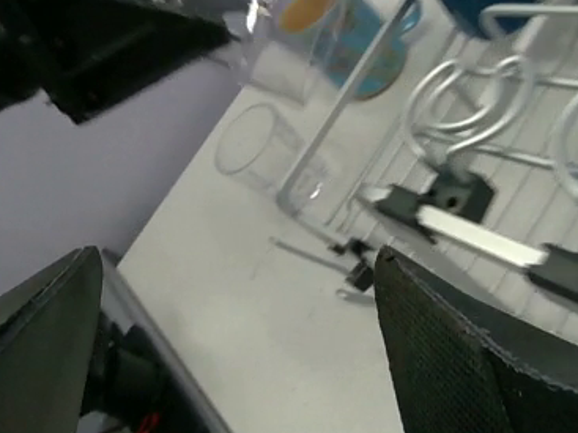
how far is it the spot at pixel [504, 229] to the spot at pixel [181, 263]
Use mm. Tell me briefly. roughly 396 mm
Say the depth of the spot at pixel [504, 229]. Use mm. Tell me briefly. 475 mm, roughly.
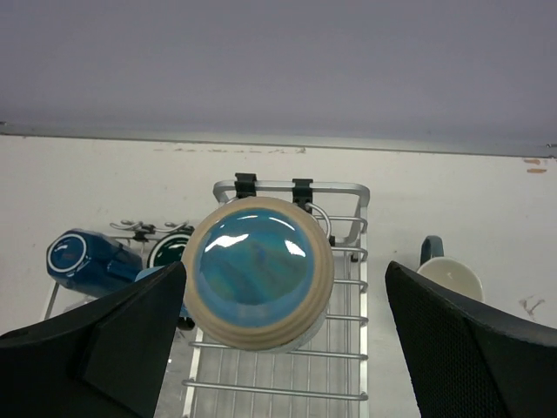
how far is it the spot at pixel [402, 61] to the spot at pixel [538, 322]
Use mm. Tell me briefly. roughly 418 mm
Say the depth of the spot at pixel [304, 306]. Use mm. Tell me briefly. 171 mm, roughly.
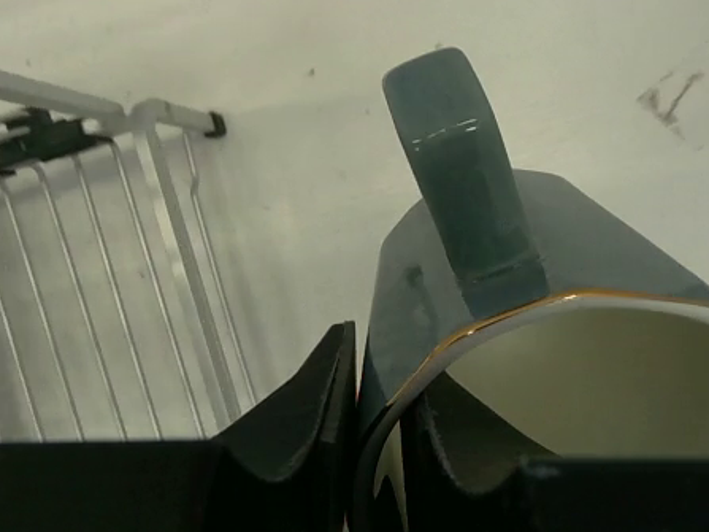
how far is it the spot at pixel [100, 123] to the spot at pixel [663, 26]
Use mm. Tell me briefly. roughly 300 mm
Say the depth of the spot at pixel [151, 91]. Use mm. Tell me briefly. 376 mm, roughly.
